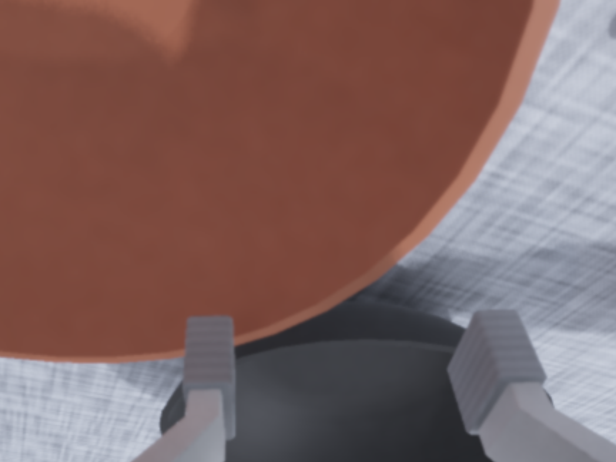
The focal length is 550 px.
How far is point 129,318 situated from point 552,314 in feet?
0.528

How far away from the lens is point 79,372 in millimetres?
243

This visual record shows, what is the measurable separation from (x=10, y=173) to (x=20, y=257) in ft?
0.070

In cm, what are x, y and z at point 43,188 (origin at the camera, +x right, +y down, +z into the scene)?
(-6.7, -1.1, 13.4)

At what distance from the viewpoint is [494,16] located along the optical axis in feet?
0.248

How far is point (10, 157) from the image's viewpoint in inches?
5.18

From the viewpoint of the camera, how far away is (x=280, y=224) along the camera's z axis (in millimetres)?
123

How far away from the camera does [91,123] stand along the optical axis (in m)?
0.134

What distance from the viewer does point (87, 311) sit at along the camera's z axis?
13.0cm

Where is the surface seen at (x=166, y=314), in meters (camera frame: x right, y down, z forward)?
(-0.034, 0.020, 0.129)

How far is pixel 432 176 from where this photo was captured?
3.64 inches

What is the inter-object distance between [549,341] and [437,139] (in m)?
0.169

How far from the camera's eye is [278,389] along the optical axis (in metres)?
0.249
